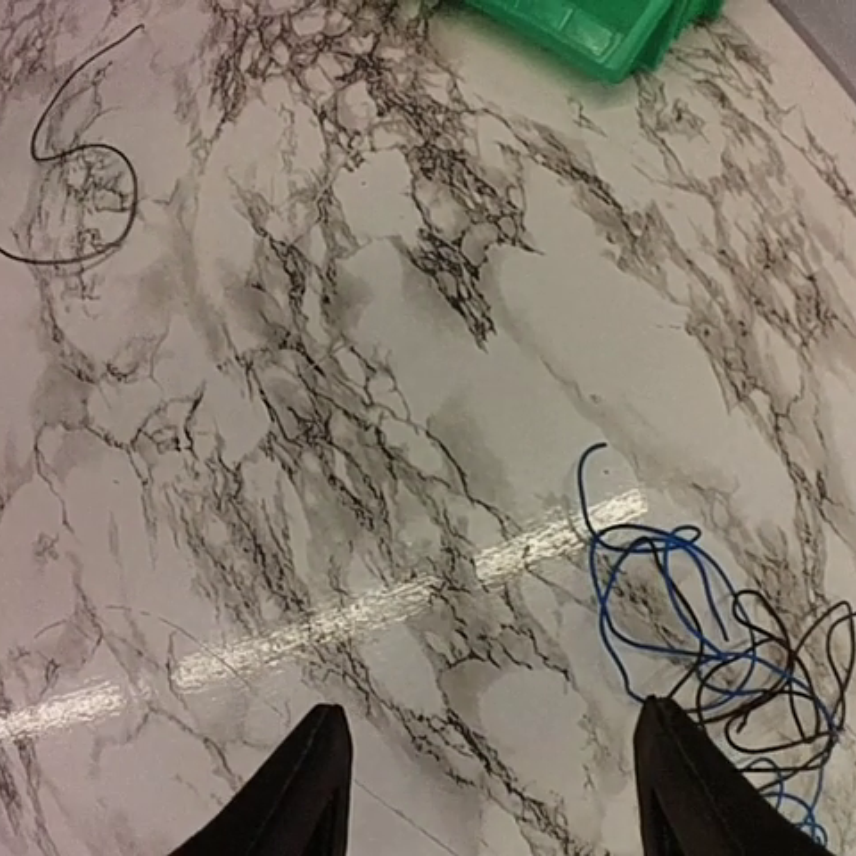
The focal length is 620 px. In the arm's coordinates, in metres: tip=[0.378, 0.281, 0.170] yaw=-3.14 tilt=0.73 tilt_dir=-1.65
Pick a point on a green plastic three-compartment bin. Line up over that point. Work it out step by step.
Green plastic three-compartment bin: at (609, 36)
Spot straight below the gripper: (465, 650)
Offset right in the picture ≈ 0.073 m
Offset up in the picture ≈ 0.302 m
Picture right, in the arm's axes = (cos(yaw), sin(yaw)) = (cos(-3.14), sin(-3.14)) = (-1.000, -0.002)
Picture up, in the arm's axes = (-sin(yaw), cos(yaw)) = (0.002, -1.000)
Move = offset right × picture right + offset up × picture up = 0.073 × (-1.000, -0.002) + 0.302 × (0.002, -1.000) = (-0.072, -0.302) m
Goal = tip + move = (0.378, 0.281) + (-0.072, -0.302) = (0.306, -0.021) m
Length of the move = √((-0.072)² + (-0.302)²) = 0.310 m
Lined up before the move (within 0.02 m)? 0.310 ≥ 0.02, so no
